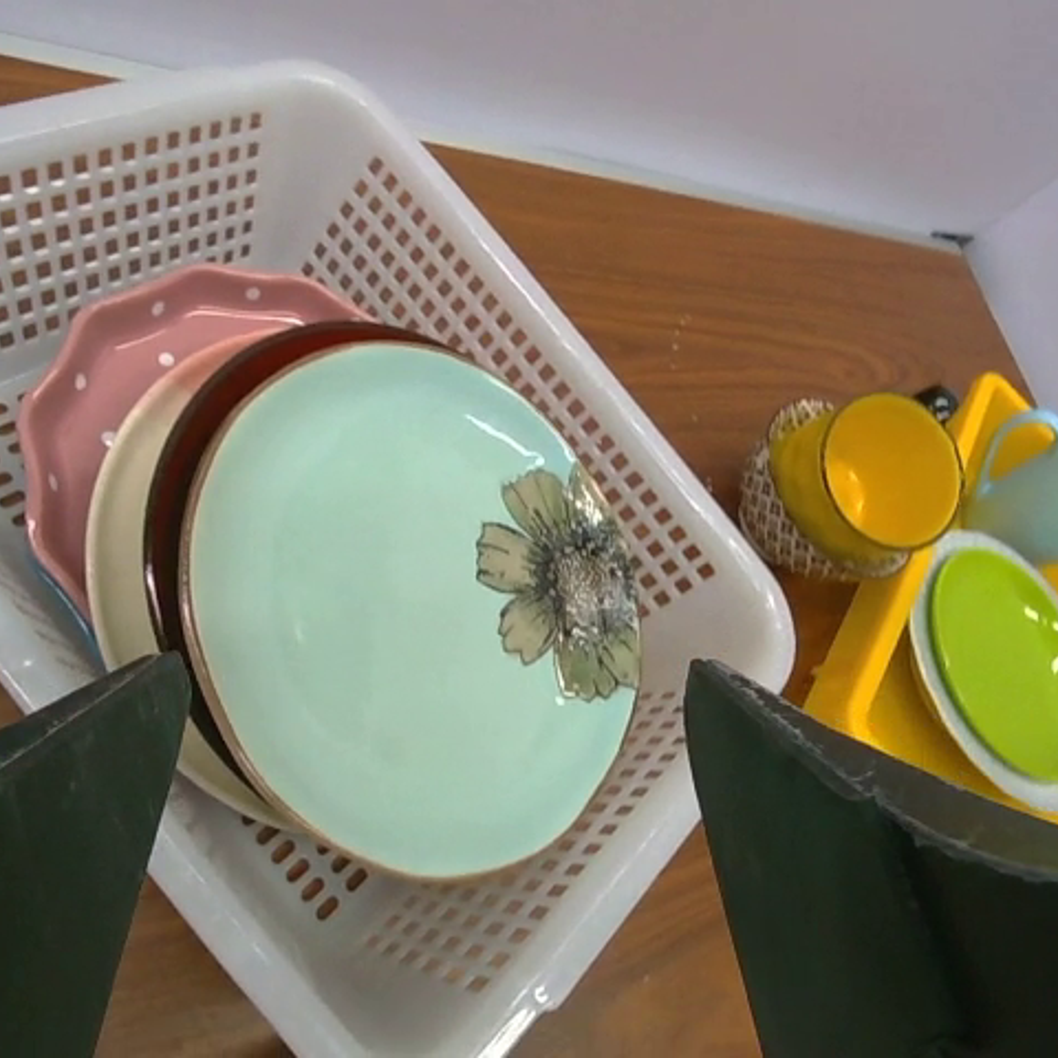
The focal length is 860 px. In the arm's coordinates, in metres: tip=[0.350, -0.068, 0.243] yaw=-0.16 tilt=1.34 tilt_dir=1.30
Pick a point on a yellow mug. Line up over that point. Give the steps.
Yellow mug: at (869, 474)
Spot straight below the gripper: (268, 804)
Error right in the picture ≈ 0.336 m
Error up in the picture ≈ 0.215 m
Picture right, in the arm's axes = (cos(yaw), sin(yaw)) = (cos(-0.16), sin(-0.16)) = (0.987, -0.159)
Picture up, in the arm's axes = (-sin(yaw), cos(yaw)) = (0.159, 0.987)
Move = error right × picture right + error up × picture up = 0.336 × (0.987, -0.159) + 0.215 × (0.159, 0.987) = (0.366, 0.159) m
New position = tip + move = (0.350, -0.068) + (0.366, 0.159) = (0.716, 0.091) m
Length of the move = √(0.366² + 0.159²) = 0.399 m
Lined up already (within 0.02 m)? 0.399 ≥ 0.02, so no
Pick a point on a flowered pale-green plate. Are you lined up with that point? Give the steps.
Flowered pale-green plate: at (408, 594)
Spot straight below the gripper: (268, 804)
Error right in the picture ≈ 0.048 m
Error up in the picture ≈ 0.085 m
Picture right, in the arm's axes = (cos(yaw), sin(yaw)) = (cos(-0.16), sin(-0.16)) = (0.987, -0.159)
Picture up, in the arm's axes = (-sin(yaw), cos(yaw)) = (0.159, 0.987)
Move = error right × picture right + error up × picture up = 0.048 × (0.987, -0.159) + 0.085 × (0.159, 0.987) = (0.061, 0.076) m
New position = tip + move = (0.350, -0.068) + (0.061, 0.076) = (0.411, 0.008) m
Length of the move = √(0.061² + 0.076²) = 0.097 m
Lined up (within 0.02 m)? 0.097 ≥ 0.02, so no
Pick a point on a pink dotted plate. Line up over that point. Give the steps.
Pink dotted plate: at (139, 331)
Spot straight below the gripper: (268, 804)
Error right in the picture ≈ -0.064 m
Error up in the picture ≈ 0.192 m
Picture right, in the arm's axes = (cos(yaw), sin(yaw)) = (cos(-0.16), sin(-0.16)) = (0.987, -0.159)
Picture up, in the arm's axes = (-sin(yaw), cos(yaw)) = (0.159, 0.987)
Move = error right × picture right + error up × picture up = -0.064 × (0.987, -0.159) + 0.192 × (0.159, 0.987) = (-0.033, 0.200) m
New position = tip + move = (0.350, -0.068) + (-0.033, 0.200) = (0.317, 0.132) m
Length of the move = √((-0.033)² + 0.200²) = 0.203 m
Lined up already (within 0.02 m)? 0.203 ≥ 0.02, so no
